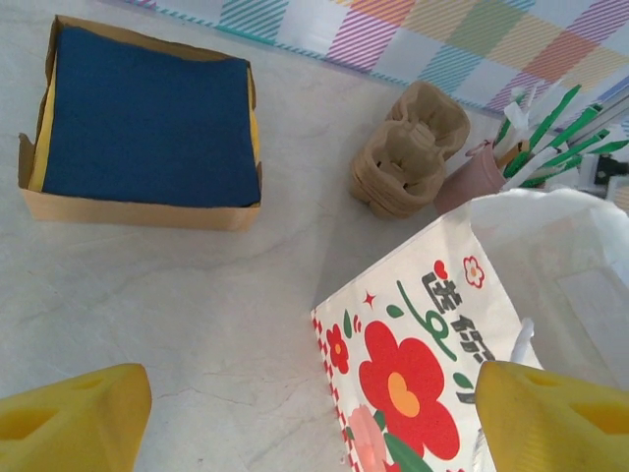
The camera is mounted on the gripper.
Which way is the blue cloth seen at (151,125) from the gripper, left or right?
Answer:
Left.
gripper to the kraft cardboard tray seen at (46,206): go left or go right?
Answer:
Left.
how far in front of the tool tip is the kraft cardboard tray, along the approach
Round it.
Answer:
0.25 metres.
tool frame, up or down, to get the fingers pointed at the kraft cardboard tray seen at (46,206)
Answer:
Down.
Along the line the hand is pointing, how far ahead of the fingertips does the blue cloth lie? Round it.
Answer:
0.35 metres.
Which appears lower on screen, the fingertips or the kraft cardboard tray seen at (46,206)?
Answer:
The fingertips.
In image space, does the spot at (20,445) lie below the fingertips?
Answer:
Yes.
